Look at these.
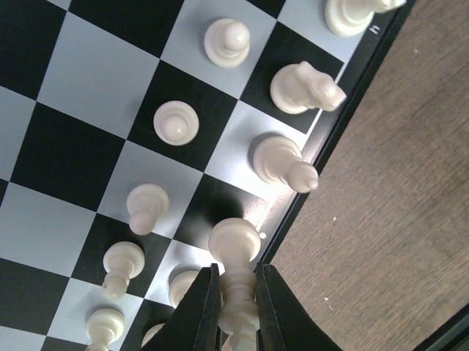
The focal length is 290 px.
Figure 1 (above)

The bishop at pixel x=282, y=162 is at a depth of 10cm.
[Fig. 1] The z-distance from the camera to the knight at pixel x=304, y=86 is 9cm.
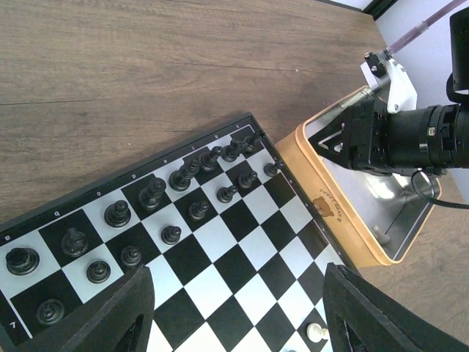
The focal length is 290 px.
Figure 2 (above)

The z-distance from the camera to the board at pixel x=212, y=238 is 26cm.
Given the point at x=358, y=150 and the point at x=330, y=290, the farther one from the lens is the point at x=358, y=150.
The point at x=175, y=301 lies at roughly 22cm from the camera.
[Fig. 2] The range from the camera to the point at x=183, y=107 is 31cm.
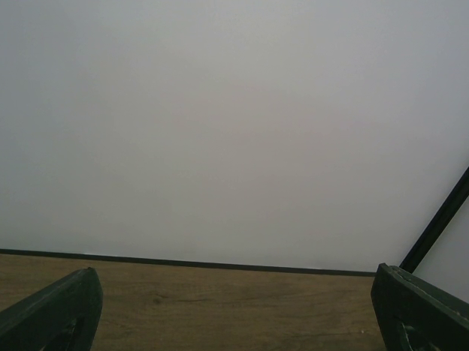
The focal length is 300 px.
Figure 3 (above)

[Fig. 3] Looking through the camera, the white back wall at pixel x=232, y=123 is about 54cm away.
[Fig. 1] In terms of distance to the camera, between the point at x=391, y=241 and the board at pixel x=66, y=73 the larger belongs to the point at x=391, y=241.
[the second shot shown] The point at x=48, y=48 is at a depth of 27cm.
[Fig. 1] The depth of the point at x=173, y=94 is 10cm.
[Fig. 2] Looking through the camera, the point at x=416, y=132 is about 25cm away.
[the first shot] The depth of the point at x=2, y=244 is 11cm.
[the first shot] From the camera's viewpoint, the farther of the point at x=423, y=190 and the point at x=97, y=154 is the point at x=423, y=190.
